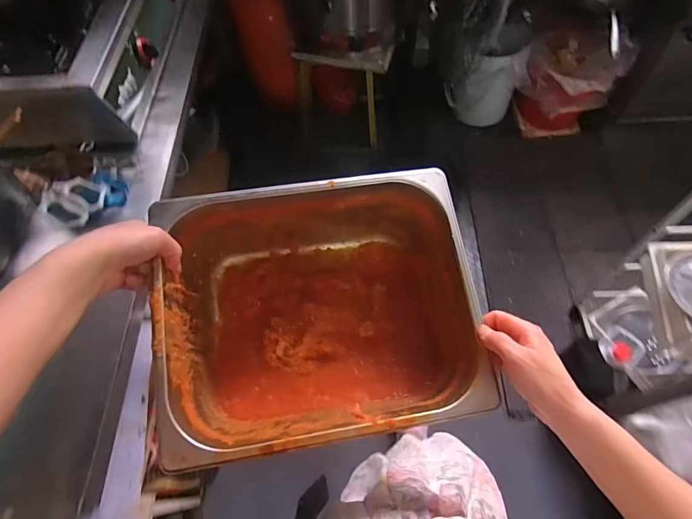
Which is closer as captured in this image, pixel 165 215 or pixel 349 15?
pixel 165 215

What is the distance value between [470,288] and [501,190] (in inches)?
56.44

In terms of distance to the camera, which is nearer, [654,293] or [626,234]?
[654,293]

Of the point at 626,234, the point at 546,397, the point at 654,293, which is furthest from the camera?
the point at 626,234

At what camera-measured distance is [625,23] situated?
1.440 metres

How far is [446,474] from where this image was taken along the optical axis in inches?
25.10

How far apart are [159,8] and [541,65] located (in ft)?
4.753

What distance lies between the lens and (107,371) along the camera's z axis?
67.3 cm

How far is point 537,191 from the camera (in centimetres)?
168.9

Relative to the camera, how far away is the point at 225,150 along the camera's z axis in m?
1.770

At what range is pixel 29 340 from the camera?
0.956 feet

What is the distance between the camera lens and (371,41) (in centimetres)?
145.6

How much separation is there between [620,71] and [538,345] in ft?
5.455

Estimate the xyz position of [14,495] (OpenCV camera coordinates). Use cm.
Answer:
(-49.8, 35.5, 61.3)

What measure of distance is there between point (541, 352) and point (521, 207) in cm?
141.2

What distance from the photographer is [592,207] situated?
1.606m

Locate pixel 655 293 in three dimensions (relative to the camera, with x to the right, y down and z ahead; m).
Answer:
(0.817, 0.090, 1.074)

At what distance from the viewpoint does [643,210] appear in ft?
5.036

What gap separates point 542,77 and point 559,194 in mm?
466

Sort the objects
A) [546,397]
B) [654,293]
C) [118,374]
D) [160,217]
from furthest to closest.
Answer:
1. [654,293]
2. [118,374]
3. [160,217]
4. [546,397]

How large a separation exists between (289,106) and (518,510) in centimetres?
180.8

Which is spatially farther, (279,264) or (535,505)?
(535,505)

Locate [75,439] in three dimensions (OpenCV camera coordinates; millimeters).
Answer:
(-409, 273, 617)
